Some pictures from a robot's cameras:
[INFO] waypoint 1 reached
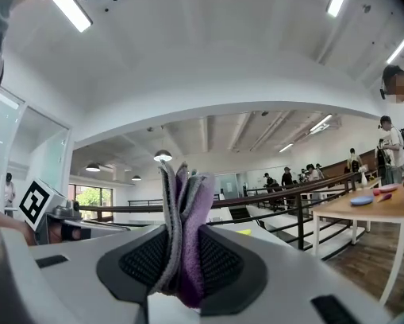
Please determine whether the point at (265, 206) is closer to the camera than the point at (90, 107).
no
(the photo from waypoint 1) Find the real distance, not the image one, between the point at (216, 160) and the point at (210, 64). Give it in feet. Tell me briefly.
Somewhere around 17.2 ft.
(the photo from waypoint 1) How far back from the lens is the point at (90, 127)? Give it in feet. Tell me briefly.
About 5.3 ft from the camera.
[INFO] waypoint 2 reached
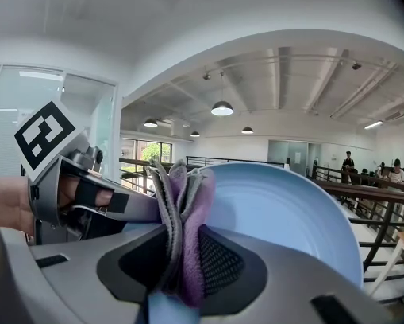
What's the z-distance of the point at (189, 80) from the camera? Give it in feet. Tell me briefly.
About 11.6 ft from the camera.
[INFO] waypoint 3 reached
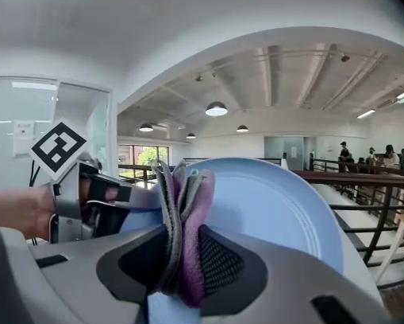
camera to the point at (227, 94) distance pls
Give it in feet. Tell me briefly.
Close to 14.9 ft.
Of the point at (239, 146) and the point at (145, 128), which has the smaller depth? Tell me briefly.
The point at (145, 128) is nearer the lens.
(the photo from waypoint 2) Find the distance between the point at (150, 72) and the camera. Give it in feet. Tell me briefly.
Around 4.8 ft.
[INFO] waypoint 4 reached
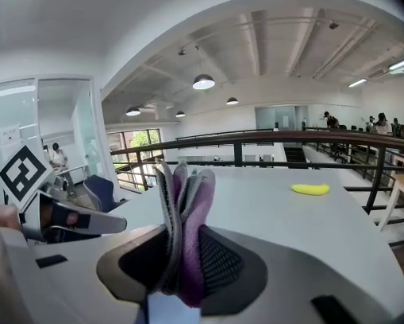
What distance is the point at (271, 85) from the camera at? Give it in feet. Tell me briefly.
It's about 17.0 ft away.
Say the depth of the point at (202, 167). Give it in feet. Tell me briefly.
Depth: 3.2 ft.
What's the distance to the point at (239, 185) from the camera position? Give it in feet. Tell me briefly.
Its depth is about 2.0 ft.
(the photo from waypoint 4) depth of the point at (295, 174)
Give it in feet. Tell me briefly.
The point at (295, 174) sits about 2.1 ft away.
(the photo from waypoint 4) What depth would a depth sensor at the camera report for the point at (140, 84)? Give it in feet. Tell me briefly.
It's roughly 13.3 ft from the lens.
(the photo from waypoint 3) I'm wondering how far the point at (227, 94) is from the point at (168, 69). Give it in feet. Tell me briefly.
Estimated: 12.9 ft.
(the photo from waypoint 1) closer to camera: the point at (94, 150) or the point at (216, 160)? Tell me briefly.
the point at (94, 150)
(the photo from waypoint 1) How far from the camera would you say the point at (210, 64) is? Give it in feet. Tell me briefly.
The camera is 5.8 ft from the point at (210, 64).
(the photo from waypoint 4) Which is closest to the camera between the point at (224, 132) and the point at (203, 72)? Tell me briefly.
That's the point at (203, 72).
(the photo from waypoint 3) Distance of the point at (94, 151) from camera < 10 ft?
yes
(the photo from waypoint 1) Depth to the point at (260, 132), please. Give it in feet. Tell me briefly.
It's 18.2 ft away.
